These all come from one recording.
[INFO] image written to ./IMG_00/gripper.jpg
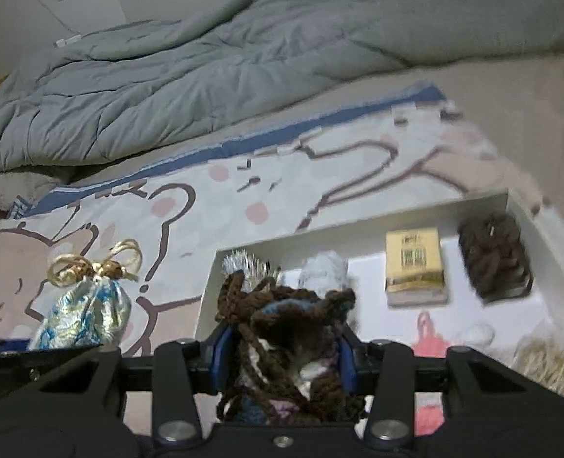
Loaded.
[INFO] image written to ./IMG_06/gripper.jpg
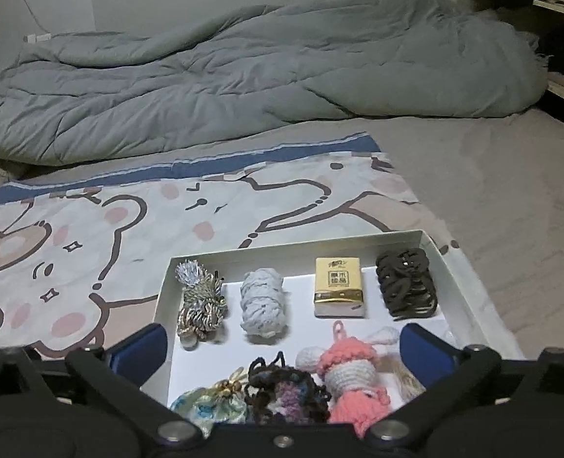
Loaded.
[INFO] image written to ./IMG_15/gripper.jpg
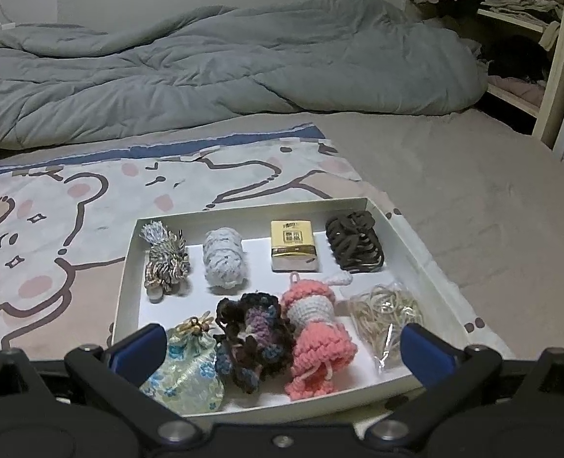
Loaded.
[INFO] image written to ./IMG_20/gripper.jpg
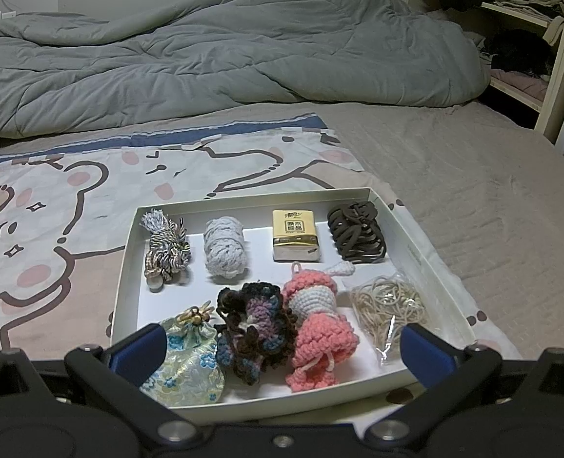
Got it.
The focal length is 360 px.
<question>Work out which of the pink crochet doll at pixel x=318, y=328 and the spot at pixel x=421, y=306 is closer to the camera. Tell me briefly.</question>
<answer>The pink crochet doll at pixel x=318, y=328 is in front.</answer>
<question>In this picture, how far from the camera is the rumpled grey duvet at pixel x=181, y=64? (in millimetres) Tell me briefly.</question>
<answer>I'd estimate 822 millimeters.</answer>
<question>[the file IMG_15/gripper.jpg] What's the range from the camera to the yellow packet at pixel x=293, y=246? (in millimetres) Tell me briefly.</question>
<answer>Roughly 437 millimeters from the viewpoint.</answer>
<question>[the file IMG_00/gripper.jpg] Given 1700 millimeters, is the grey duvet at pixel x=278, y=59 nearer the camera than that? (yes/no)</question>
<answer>yes</answer>
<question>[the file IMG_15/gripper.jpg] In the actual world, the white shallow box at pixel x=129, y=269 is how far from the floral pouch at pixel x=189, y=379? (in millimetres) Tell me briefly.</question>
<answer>Roughly 155 millimeters.</answer>
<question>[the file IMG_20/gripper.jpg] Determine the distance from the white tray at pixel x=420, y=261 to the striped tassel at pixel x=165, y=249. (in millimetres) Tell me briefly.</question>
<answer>That's roughly 286 millimeters.</answer>
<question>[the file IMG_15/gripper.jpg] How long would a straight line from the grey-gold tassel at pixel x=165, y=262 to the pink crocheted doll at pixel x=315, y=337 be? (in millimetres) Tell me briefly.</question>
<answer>~195 millimeters</answer>
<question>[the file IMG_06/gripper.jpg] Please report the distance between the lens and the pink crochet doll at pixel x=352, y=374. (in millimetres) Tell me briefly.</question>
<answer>Looks like 284 millimeters.</answer>
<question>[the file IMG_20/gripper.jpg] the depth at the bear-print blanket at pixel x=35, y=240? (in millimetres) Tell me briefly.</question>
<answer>435 millimeters from the camera.</answer>
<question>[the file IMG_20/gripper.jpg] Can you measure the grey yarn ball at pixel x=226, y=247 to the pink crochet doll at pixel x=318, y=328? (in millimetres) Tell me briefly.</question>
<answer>roughly 148 millimeters</answer>
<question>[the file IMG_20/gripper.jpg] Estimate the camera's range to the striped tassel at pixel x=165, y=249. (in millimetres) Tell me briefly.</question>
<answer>Somewhere near 399 millimeters.</answer>
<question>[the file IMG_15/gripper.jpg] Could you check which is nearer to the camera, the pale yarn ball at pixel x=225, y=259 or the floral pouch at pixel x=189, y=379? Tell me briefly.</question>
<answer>The floral pouch is nearer the lens.</answer>
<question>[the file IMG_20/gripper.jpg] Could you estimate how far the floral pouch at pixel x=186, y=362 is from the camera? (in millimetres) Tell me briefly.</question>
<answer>It's about 286 millimeters away.</answer>
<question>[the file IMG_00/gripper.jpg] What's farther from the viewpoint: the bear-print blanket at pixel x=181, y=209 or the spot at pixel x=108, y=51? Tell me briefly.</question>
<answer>The spot at pixel x=108, y=51 is the more distant one.</answer>
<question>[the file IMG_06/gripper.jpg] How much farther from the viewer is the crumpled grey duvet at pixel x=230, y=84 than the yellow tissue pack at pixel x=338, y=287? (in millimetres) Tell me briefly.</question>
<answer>422 millimeters more distance.</answer>
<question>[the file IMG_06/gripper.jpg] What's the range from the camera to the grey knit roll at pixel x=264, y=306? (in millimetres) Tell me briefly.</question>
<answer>Around 366 millimeters.</answer>
